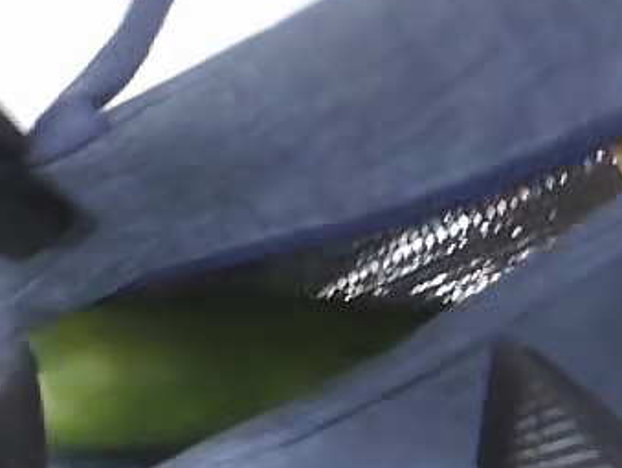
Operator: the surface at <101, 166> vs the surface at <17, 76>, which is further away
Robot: The surface at <17, 76> is the more distant one.
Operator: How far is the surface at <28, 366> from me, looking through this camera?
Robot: Close to 11.1 cm.
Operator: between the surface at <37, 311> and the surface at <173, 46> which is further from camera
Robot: My answer is the surface at <173, 46>.
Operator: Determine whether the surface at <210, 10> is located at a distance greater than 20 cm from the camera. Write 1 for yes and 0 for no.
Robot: 1
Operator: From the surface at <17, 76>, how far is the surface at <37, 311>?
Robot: Approximately 28.8 cm.
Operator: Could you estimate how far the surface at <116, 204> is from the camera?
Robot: Close to 19.8 cm.
